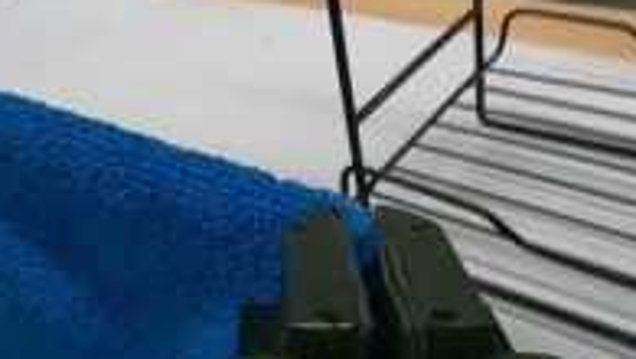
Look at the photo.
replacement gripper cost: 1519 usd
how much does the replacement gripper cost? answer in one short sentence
the replacement gripper costs 1519 usd.

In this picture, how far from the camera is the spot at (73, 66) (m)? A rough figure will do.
0.50 meters

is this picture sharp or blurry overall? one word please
blurry

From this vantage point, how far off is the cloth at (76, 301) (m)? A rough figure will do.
0.15 meters

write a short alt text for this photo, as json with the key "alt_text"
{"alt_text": "a dark gripper holding the edge of a blue towel next to a black wire rack on a white surface"}

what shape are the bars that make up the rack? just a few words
long, thin rods, some bent

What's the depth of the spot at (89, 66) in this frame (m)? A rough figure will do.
0.49 meters

